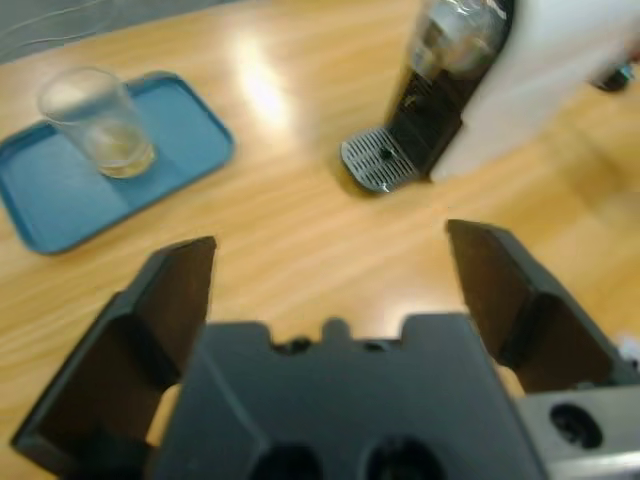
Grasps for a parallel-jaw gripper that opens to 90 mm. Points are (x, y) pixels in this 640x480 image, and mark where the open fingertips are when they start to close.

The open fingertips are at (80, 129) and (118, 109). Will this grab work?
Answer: No

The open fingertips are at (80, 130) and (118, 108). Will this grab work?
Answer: No

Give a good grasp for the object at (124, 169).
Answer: [[56, 140], [137, 101]]

